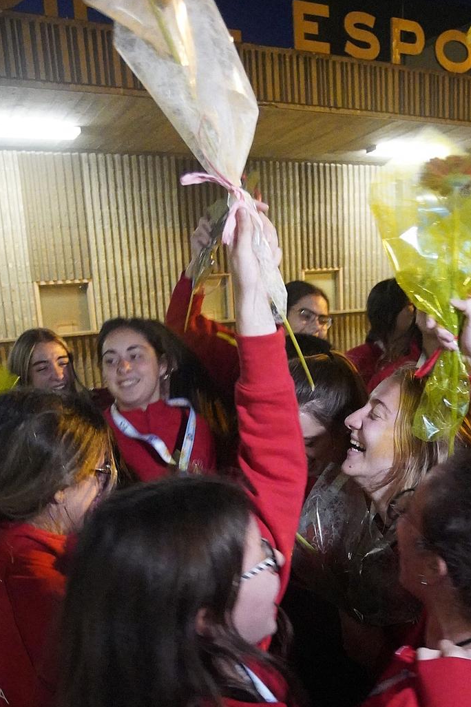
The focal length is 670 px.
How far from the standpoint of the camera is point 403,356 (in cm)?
254

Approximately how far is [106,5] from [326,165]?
33.5 ft

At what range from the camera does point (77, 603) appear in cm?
95

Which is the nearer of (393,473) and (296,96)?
(393,473)

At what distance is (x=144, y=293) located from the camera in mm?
10187

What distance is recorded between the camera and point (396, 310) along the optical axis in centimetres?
351

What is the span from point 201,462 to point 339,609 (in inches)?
32.5

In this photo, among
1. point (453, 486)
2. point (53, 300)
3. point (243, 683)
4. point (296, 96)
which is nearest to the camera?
point (243, 683)

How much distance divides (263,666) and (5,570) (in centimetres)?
67

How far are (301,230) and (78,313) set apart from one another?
374 centimetres

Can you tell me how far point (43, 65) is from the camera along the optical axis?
6719 millimetres

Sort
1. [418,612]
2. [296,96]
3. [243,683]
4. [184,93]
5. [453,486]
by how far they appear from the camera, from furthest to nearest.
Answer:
[296,96] > [418,612] > [184,93] > [453,486] > [243,683]

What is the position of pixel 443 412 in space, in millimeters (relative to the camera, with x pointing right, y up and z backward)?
(535, -154, -1676)

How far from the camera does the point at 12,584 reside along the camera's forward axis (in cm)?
138

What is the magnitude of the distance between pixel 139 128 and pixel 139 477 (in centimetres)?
680

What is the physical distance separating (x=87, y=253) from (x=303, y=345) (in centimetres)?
760

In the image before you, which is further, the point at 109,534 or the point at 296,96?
the point at 296,96

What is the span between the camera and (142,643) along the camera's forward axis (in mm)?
887

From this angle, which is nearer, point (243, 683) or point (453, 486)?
point (243, 683)

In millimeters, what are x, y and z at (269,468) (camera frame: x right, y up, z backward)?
(79, -266, -1504)

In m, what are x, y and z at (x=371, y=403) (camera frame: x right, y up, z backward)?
(0.40, -0.15, -1.93)

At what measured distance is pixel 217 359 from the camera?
305 centimetres

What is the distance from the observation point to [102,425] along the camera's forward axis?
1820 millimetres
